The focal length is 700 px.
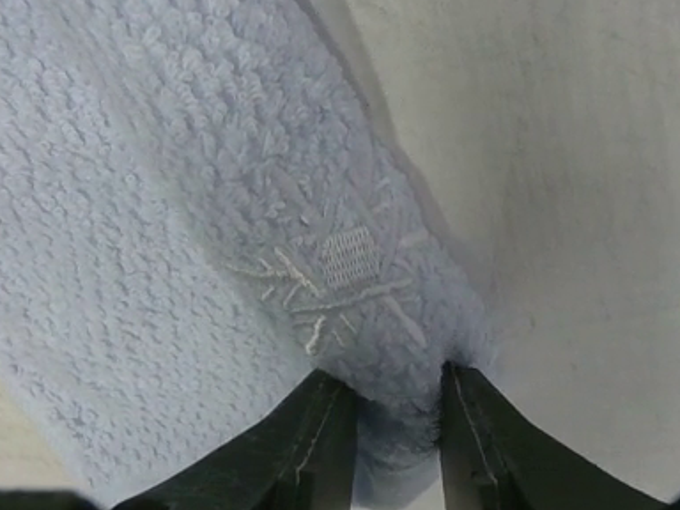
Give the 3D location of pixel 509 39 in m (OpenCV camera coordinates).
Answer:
(0.026, -0.033, 0.107)

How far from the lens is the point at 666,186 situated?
0.386ft

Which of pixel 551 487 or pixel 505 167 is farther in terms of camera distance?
pixel 505 167

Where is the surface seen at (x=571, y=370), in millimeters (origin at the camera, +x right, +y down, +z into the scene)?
(51, 26, 149)

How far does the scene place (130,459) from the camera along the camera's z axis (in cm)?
18.3

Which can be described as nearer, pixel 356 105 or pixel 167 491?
pixel 167 491

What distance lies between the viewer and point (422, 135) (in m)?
0.120

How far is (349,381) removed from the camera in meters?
0.138

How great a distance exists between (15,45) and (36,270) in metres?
0.049

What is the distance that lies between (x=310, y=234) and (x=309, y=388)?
0.027m

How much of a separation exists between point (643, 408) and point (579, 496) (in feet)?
0.302

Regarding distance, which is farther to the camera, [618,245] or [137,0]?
[618,245]

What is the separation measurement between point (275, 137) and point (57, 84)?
37mm

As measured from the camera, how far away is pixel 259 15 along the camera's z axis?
108 millimetres

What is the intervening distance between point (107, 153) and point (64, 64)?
0.017 metres

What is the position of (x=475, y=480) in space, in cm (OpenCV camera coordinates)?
(1.7, 2.8, 8.3)

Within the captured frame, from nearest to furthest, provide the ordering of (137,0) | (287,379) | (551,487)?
1. (551,487)
2. (137,0)
3. (287,379)

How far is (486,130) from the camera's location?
0.117 meters

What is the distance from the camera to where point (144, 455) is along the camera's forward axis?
0.181 m

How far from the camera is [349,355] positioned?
13.5 centimetres

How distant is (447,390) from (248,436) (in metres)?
0.048

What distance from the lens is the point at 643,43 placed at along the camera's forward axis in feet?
0.338

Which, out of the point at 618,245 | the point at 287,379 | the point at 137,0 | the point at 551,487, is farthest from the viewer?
the point at 287,379
